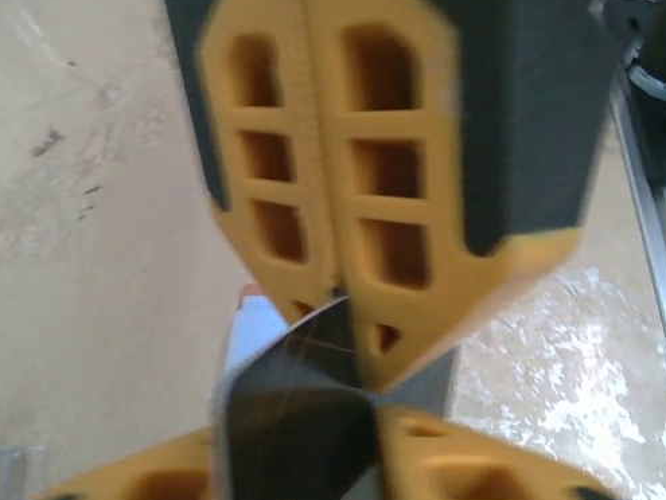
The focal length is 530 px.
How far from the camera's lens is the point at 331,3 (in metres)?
0.062

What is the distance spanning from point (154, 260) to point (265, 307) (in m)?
0.092

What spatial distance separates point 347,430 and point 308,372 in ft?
0.058

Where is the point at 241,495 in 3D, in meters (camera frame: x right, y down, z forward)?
(-0.011, 0.029, 0.061)

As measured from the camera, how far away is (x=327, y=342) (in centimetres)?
7.5

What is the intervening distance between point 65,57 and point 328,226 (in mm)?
501

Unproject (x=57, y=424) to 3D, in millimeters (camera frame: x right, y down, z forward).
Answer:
(-157, 99, 293)

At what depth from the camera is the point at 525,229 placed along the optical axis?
0.203ft

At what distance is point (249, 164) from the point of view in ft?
0.265

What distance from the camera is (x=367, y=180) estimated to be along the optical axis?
0.071 metres

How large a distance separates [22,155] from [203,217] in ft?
0.579

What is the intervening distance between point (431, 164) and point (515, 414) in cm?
24.9

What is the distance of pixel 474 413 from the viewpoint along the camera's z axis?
0.915 feet

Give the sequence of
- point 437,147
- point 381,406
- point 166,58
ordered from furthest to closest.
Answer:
point 166,58 > point 381,406 > point 437,147

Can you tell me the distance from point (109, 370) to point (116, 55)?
0.997 feet

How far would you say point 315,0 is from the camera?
63 millimetres

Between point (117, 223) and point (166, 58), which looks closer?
point (117, 223)

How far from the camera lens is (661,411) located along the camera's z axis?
272 mm

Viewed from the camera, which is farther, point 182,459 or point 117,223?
point 117,223

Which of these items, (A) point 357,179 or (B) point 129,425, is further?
(B) point 129,425

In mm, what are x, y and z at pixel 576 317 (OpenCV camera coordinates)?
(138, 38, 302)

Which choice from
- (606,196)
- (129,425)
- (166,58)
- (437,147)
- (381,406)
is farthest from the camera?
(166,58)

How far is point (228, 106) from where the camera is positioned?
7.7 centimetres
